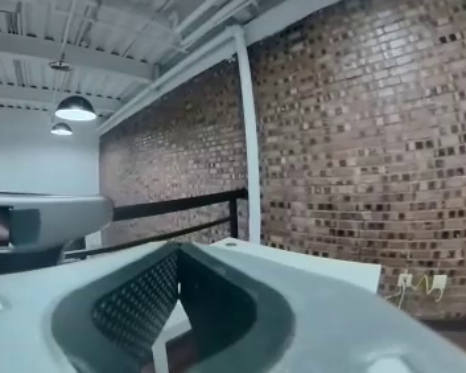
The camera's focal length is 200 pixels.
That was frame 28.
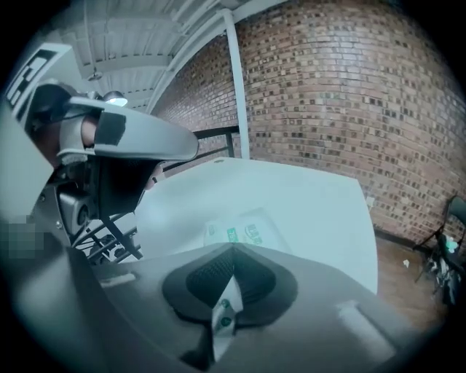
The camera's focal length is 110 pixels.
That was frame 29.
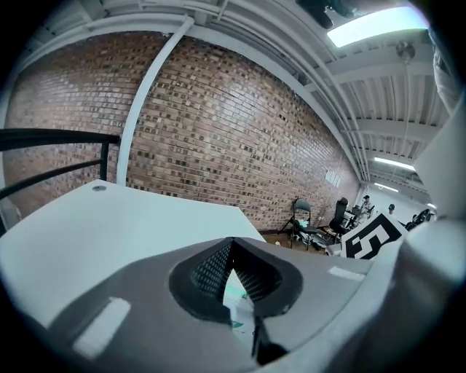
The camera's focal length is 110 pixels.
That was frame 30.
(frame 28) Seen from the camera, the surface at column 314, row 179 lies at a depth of 1.5 m.
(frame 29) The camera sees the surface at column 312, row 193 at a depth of 0.3 m.
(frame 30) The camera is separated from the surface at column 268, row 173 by 1.4 m.
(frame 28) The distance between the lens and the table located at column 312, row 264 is 0.8 m.
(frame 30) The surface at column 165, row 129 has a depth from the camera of 0.9 m.
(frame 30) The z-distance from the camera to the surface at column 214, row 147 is 1.1 m.
